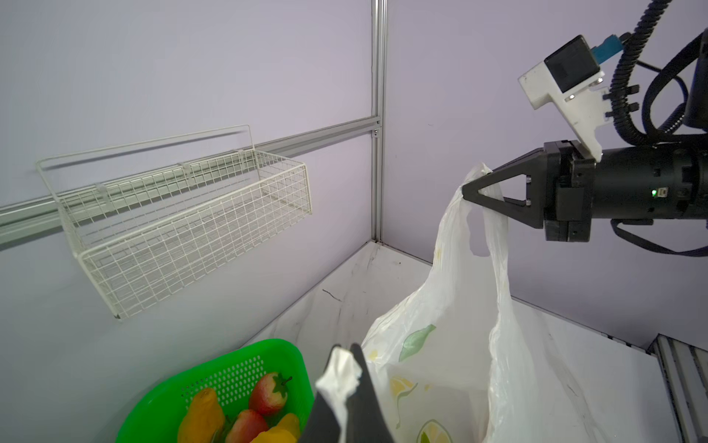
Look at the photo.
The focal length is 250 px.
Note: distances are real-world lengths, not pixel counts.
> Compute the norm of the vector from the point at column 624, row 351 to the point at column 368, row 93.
My estimate is 0.817 metres.
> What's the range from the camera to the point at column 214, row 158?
About 0.417 metres from the camera.
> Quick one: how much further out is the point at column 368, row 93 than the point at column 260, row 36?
0.273 metres more distance.
